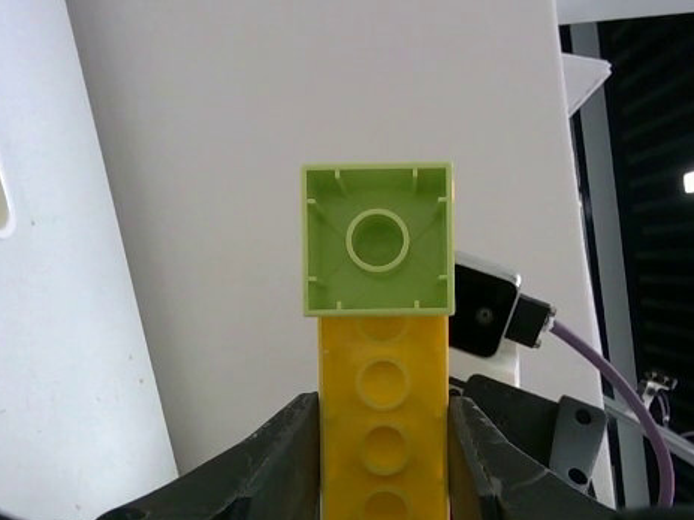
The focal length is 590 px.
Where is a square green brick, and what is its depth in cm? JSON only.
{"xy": [377, 221], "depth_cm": 12.6}
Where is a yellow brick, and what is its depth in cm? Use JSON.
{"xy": [385, 365], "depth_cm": 13.4}
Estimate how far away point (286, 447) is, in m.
0.105
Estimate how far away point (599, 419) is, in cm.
24.7
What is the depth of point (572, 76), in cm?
144.9
